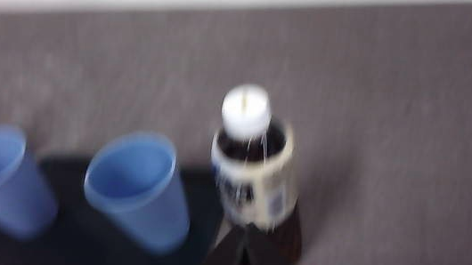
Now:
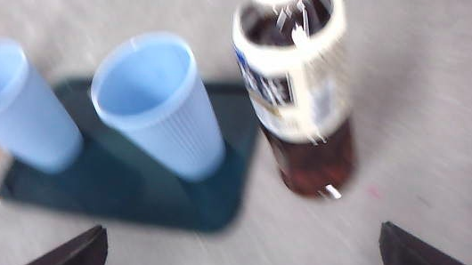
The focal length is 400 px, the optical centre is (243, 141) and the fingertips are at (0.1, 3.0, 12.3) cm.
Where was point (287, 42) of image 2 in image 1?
[251, 160]
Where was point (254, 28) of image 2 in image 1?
[228, 148]
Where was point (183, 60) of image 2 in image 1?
[166, 157]
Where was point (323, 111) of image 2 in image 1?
[274, 211]
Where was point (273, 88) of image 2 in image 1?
[239, 192]
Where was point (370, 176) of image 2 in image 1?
[311, 257]
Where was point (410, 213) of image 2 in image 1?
out of view
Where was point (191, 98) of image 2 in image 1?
[168, 188]
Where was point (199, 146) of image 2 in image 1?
[169, 226]
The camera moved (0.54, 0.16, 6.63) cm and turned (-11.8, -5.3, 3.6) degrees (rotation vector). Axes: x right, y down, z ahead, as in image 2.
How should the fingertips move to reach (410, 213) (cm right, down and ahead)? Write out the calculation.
In image 1: out of view, so can't triangulate
Depth: about 30.7 cm
Right of the camera = (x - centre x) * depth / focal length = (410 - 243) * 30.7 / 400 = 12.8 cm
Down from the camera = (y - centre y) * depth / focal length = (213 - 141) * 30.7 / 400 = 5.5 cm
Offset = (right, down, depth) - fingertips = (12.8, 5.5, 30.7) - (0.1, 3.0, 12.3) = (12.7, 2.5, 18.4) cm
Is that point where the fingertips would close? no
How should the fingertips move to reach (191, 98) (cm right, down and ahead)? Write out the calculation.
In image 1: (168, 188)
Lens distortion: small
Corrected for the turn = (168, 188) rotated by (11.8, 5.3, -3.6) degrees = (207, 109)
Parallax in x = 207 - 191 = 16 px
Pixels from centre = 207 - 243 = -36 px
Depth = (focal length * move right - pixels from centre * move ahead) / parallax = (400 * 0.54 - (-36) * 6.63) / 16 = (216 - (-238.68)) / 16 = 454.68 / 16 = 28.4 cm
Right of the camera = (x - centre x) * depth / focal length = (191 - 243) * 28.4 / 400 = -3.7 cm
Down from the camera = (y - centre y) * depth / focal length = (98 - 141) * 28.4 / 400 = -3.1 cm
Offset = (right, down, depth) - fingertips = (-3.7, -3.1, 28.4) - (0.1, 3.0, 12.3) = (-3.8, -6.1, 16.1) cm
Is that point where the fingertips would close? no
